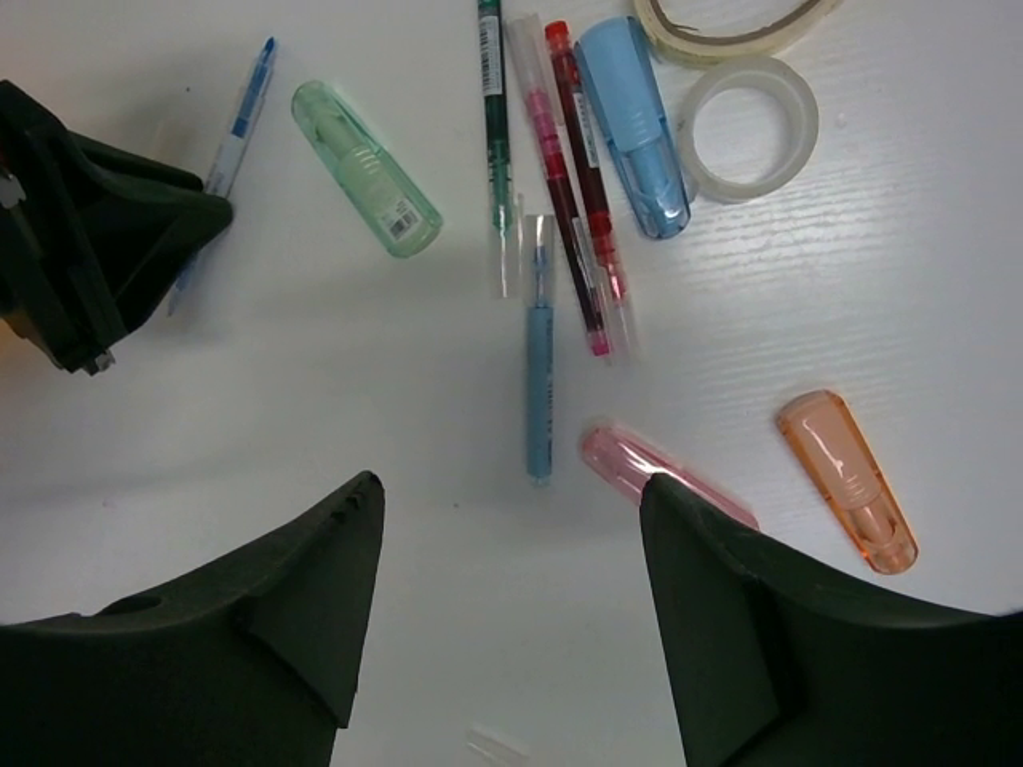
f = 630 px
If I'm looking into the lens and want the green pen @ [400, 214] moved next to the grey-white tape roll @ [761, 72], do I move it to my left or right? Left.
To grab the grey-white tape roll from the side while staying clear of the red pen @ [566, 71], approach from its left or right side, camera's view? Right.
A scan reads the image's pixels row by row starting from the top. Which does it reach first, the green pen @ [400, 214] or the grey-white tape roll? The grey-white tape roll.
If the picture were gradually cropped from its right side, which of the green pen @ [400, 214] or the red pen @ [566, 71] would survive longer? The green pen.
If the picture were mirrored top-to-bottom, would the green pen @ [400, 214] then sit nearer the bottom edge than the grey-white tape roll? No.
